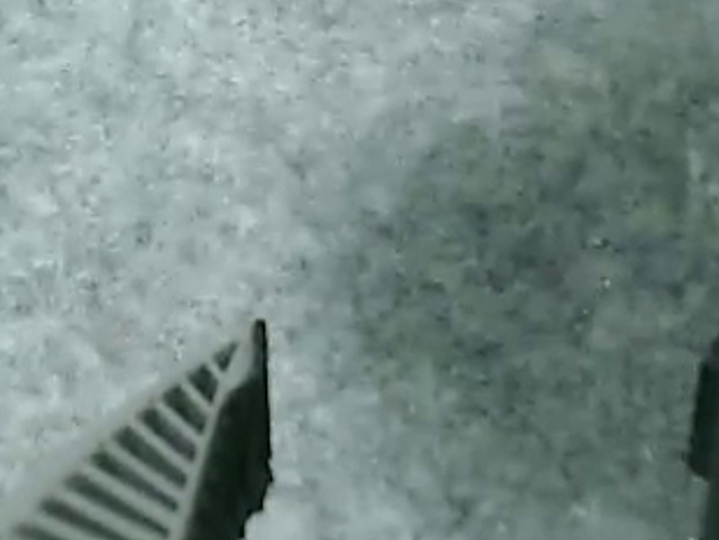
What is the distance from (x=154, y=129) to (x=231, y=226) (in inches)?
0.77

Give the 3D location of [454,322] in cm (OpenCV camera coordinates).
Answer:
(1.4, 0.8, 15.5)

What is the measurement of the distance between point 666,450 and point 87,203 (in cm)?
9.3

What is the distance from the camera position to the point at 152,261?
16.1 cm

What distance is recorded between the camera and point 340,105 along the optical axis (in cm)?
15.8

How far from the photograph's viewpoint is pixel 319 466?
0.514 ft

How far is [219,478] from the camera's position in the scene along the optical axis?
10.3 centimetres

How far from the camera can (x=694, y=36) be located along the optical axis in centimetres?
15.2

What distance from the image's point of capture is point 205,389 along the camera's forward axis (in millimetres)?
115

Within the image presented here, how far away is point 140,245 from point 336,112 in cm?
3.6

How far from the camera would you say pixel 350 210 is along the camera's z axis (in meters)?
0.158

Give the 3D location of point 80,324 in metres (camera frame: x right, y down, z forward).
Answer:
(-0.042, 0.008, 0.162)

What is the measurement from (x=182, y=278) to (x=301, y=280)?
1.8 cm

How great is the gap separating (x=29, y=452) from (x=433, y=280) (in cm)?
6.6

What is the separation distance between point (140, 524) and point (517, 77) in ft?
0.296

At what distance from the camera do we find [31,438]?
163 mm

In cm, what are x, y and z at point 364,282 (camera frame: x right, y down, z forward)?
(0.1, 0.2, 15.7)

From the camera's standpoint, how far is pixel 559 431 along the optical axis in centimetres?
15.2
